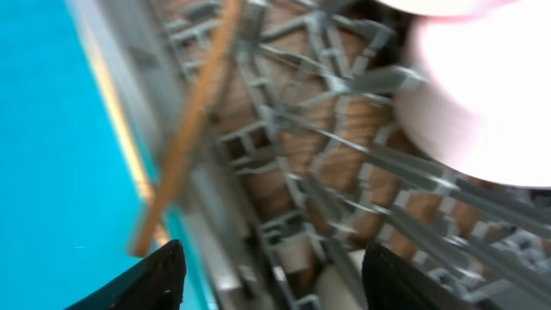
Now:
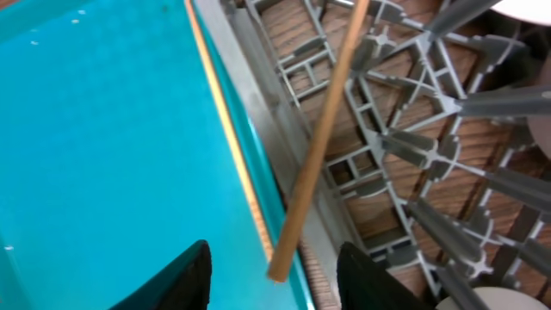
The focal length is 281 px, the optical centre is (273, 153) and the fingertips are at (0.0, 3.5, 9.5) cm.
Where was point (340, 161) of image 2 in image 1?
[234, 136]
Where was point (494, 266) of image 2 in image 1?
[359, 228]
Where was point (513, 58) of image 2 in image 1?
[388, 45]
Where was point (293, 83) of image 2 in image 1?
[187, 53]
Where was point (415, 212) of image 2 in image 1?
[305, 186]
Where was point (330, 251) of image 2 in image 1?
[204, 228]
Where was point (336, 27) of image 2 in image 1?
out of view
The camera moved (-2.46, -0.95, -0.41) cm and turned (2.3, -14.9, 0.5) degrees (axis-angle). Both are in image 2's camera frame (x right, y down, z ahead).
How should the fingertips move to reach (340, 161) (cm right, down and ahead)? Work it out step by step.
In image 1: (234, 136)
Lens distortion: small
Corrected for the turn = (234, 136) rotated by (-2.3, 14.9, -0.5) degrees = (307, 147)
Parallax in x = 307 − 340 = -33 px
Pixels from centre = 307 − 273 = 34 px
Depth = (focal length × move right − pixels from centre × move ahead) ÷ parallax = (281 × (-2.46) − 34 × (-0.41)) ÷ (-33) = (-691.26 − (-13.94)) ÷ (-33) = -677.32 ÷ (-33) = 20.5 cm
Right of the camera = (x − centre x) × depth ÷ focal length = (340 − 273) × 20.5 ÷ 281 = 4.9 cm
Down from the camera = (y − centre y) × depth ÷ focal length = (161 − 153) × 20.5 ÷ 281 = 0.6 cm
From the fingertips = (right, down, depth) − fingertips = (4.9, 0.6, 20.5) − (0.0, 3.5, 9.5) = (4.9, -2.9, 11.0) cm
Between the fingers? no
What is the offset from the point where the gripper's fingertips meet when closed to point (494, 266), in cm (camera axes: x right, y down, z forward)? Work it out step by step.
In image 1: (359, 228)
Lens distortion: too large to triangulate
Depth ≈ 20.3 cm
Right of the camera ≈ 16.3 cm
Down from the camera ≈ 8.3 cm
From the fingertips = (right, down, depth) − fingertips = (16.3, 8.3, 20.3) − (0.0, 3.5, 9.5) = (16.3, 4.8, 10.8) cm
Between the fingers? no
